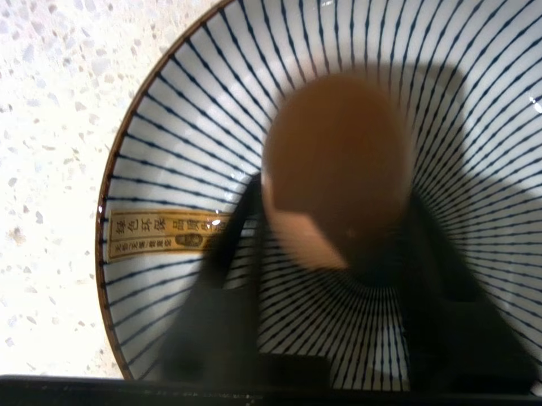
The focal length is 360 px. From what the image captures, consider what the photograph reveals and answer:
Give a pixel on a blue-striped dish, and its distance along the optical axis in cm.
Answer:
[525, 113], 12.5 cm

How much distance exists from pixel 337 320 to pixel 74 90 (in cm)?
12.5

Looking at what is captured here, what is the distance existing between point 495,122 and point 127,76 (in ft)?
0.448

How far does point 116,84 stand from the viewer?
13.5 centimetres

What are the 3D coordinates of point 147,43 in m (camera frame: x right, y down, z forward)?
(-0.045, -0.058, 0.134)

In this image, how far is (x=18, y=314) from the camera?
138 mm

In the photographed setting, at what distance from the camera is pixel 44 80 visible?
0.134m

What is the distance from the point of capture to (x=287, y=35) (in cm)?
12.5

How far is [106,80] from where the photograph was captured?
13.5cm

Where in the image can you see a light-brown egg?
[336,146]

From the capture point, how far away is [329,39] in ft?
0.425

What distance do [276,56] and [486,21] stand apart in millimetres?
72

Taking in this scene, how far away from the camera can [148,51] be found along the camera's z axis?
135mm

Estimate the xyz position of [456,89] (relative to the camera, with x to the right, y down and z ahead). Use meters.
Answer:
(0.069, -0.043, 0.132)

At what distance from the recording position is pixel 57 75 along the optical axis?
0.440 feet

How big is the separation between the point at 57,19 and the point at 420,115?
0.136 metres
